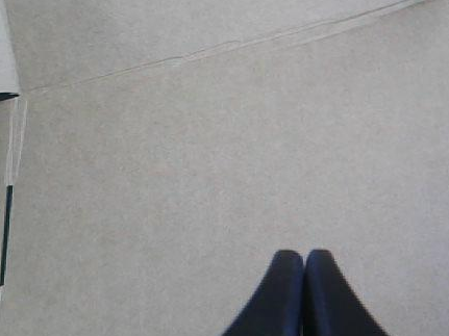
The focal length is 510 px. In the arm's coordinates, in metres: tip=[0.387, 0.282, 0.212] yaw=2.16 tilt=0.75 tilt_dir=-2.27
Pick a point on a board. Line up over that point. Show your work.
Board: pixel (256, 134)
Going straight down, the gripper lands at: (366, 314)
Gap right in the picture ≈ -0.057 m
Gap up in the picture ≈ 0.092 m
Picture right, in the arm's axes = (cos(yaw), sin(yaw)) = (cos(2.16), sin(2.16)) = (-0.556, 0.831)
Picture up, in the arm's axes = (-sin(yaw), cos(yaw)) = (-0.831, -0.556)
Move = gap right · picture right + gap up · picture up = -0.057 · (-0.556, 0.831) + 0.092 · (-0.831, -0.556) = (-0.045, -0.099) m
Target = tip + move = (0.387, 0.282) + (-0.045, -0.099) = (0.342, 0.183) m
Distance to move = √((-0.045)² + (-0.099)²) = 0.109 m
Lined up before the move (within 0.02 m)? 0.109 ≥ 0.02, so no
